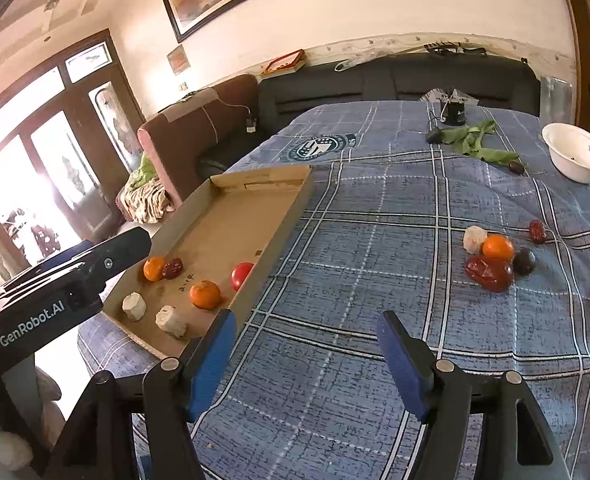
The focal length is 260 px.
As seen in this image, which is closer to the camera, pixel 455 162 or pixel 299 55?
pixel 455 162

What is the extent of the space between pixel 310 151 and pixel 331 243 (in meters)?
0.28

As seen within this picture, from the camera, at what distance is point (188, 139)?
142.3 cm

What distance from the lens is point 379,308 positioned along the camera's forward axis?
20.1 cm

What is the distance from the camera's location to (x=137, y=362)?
0.672 ft

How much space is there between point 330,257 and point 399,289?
82 mm

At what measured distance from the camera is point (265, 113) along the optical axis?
1592 mm

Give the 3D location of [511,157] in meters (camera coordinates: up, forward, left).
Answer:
(0.135, 0.277, -0.339)

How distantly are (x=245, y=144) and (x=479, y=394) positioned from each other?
165.3cm

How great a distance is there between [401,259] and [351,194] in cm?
13.6

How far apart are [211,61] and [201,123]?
932 millimetres

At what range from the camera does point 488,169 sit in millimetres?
264

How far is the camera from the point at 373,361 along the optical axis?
0.17m

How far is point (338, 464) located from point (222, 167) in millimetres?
1485

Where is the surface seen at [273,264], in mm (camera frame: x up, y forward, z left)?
(-25, 265, 23)

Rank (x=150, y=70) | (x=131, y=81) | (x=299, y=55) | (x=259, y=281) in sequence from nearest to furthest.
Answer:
(x=259, y=281) < (x=299, y=55) < (x=150, y=70) < (x=131, y=81)

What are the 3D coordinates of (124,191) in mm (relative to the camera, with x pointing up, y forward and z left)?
(521, 2207, 1794)

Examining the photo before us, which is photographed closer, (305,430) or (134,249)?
(134,249)

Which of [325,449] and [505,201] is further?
[505,201]

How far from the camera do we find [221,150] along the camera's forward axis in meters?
1.49

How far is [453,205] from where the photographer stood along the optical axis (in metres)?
0.26

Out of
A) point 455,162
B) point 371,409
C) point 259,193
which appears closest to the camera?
point 371,409

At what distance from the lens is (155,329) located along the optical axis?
0.816 ft
